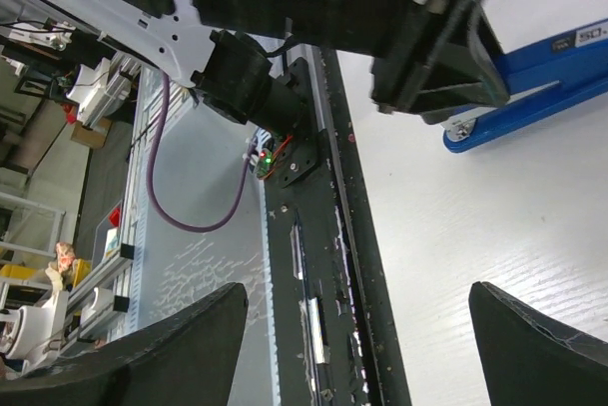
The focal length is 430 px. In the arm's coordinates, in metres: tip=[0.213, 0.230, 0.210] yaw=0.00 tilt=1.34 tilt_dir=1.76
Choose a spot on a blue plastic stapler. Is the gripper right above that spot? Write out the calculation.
Blue plastic stapler: pixel (570, 67)
Going straight down, the gripper lands at: (544, 353)
Error right in the image: about 0.062 m
Error up in the image: about 0.170 m
Image right, in the arm's axes = (cos(yaw), sin(yaw)) = (cos(0.00), sin(0.00)) = (1.000, 0.000)
Image up, in the arm's axes = (-sin(yaw), cos(yaw)) = (0.000, 1.000)
Move = error right * image right + error up * image up = 0.062 * (1.000, 0.000) + 0.170 * (0.000, 1.000) = (0.062, 0.170) m
New position = tip + move = (0.213, 0.230) + (0.062, 0.170) = (0.275, 0.400) m
Length of the move = sqrt(0.062^2 + 0.170^2) = 0.181 m
Lined up (within 0.02 m)? 0.181 >= 0.02, so no
